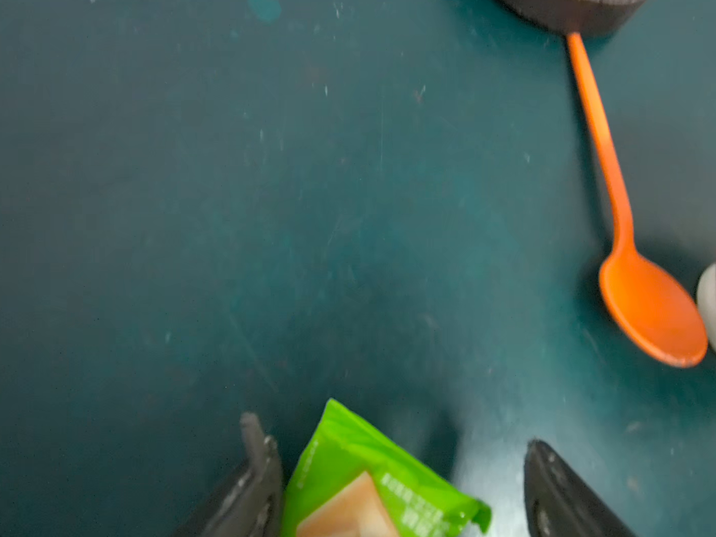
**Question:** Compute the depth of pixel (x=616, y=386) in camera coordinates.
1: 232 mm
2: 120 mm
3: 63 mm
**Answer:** 2

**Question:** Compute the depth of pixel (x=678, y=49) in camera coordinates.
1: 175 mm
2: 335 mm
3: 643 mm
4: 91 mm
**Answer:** 1

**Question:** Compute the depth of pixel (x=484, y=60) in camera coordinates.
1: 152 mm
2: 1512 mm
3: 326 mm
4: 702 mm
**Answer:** 1

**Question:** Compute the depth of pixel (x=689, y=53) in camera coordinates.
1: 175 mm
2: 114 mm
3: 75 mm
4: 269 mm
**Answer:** 1

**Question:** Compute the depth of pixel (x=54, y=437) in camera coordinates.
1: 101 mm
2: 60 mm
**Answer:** 1

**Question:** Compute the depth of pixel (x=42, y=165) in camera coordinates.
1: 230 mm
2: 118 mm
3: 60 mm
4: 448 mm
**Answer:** 2

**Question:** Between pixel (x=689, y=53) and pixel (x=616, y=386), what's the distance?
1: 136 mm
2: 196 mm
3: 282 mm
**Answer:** 2

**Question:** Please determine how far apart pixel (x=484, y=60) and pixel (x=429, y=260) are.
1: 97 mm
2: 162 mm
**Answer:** 1

